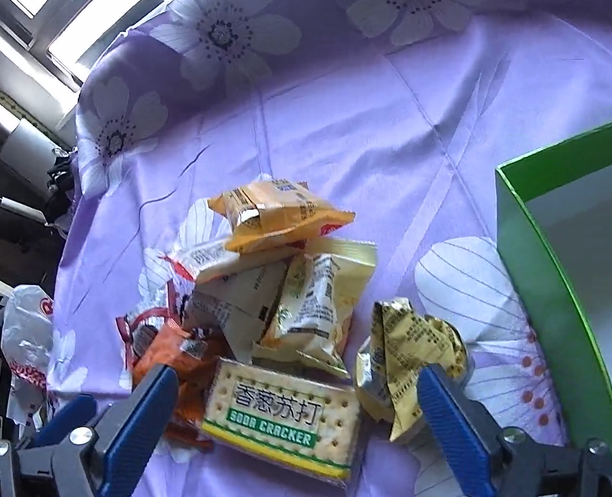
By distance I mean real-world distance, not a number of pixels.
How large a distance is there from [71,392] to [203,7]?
0.573m

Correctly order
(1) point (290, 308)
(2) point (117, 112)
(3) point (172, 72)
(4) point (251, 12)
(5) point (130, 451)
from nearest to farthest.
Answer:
(5) point (130, 451) < (1) point (290, 308) < (4) point (251, 12) < (3) point (172, 72) < (2) point (117, 112)

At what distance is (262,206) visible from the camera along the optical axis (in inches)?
8.32

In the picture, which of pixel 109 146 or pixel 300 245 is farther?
pixel 109 146

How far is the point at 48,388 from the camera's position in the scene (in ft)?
1.049

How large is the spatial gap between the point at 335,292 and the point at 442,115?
0.593ft

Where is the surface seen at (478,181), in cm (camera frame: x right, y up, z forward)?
(12.2, 5.0, 20.9)

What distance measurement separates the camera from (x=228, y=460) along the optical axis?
188mm

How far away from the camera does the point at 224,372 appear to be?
204 millimetres

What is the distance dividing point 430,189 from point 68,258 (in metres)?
0.538

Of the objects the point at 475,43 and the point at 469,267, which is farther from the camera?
the point at 475,43

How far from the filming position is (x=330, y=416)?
6.39 inches

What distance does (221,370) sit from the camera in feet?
0.676

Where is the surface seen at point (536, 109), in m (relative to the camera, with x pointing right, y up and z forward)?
(0.194, 0.123, 0.211)

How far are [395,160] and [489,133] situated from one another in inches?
3.26

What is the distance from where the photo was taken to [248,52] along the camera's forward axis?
1.486 ft

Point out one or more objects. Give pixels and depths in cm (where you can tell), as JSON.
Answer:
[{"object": "soda cracker pack", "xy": [284, 425], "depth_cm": 16.9}, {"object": "green box", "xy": [563, 272]}]

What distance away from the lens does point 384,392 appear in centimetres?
13.8
